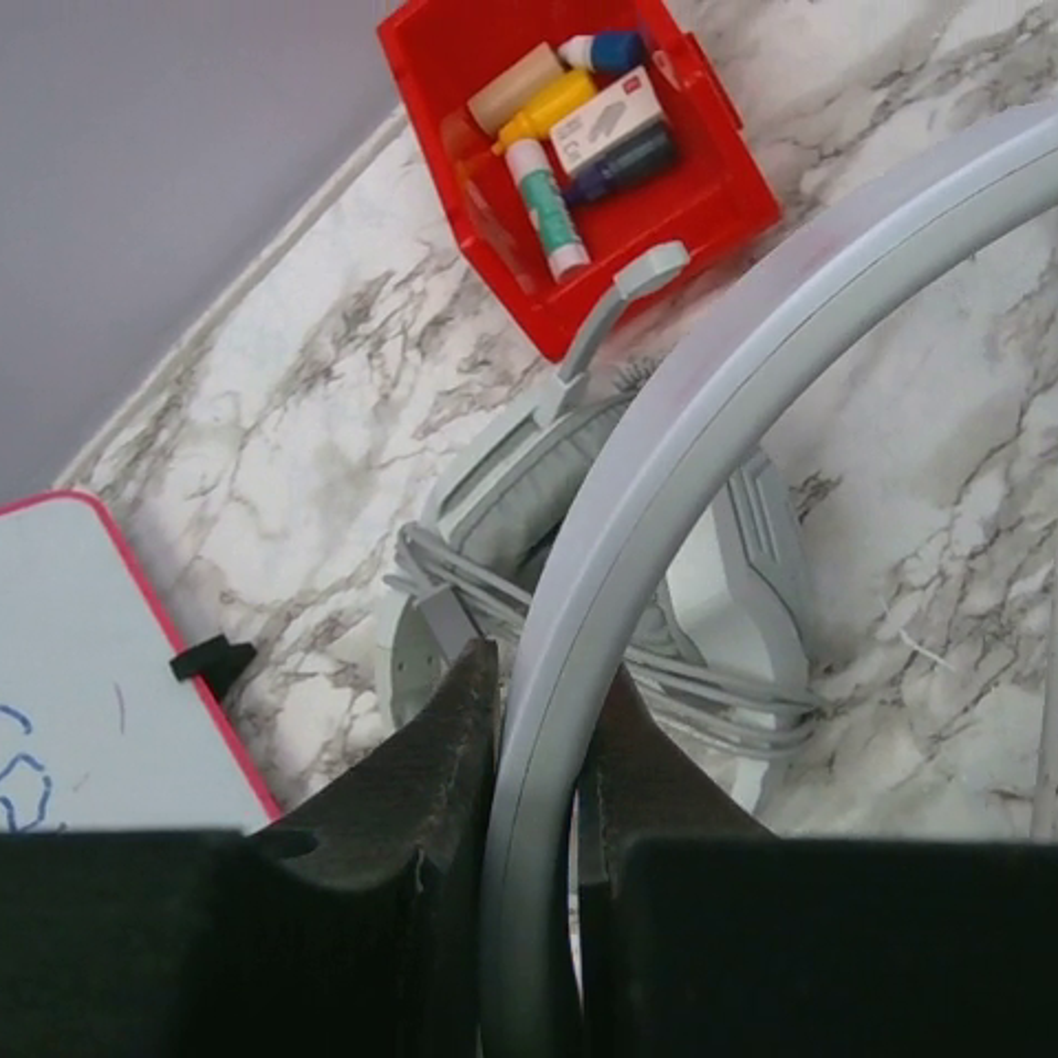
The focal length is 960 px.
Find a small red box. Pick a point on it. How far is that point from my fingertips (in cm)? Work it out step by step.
Where the fingertips would meet: at (546, 661), depth ≈ 14.9 cm
Small red box: at (457, 42), depth ≈ 46.3 cm
Forward = object depth - fingertip depth = 46.3 - 14.9 = 31.4 cm
Right of the fingertips ≈ -5.9 cm
Down from the fingertips ≈ -26.2 cm
Total distance = √(forward² + right² + down²) = √(31.4² + (-5.9)² + (-26.2)²) = 41.3 cm
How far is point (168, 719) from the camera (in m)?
0.480
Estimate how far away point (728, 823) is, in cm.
7.8
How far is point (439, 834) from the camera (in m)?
0.076
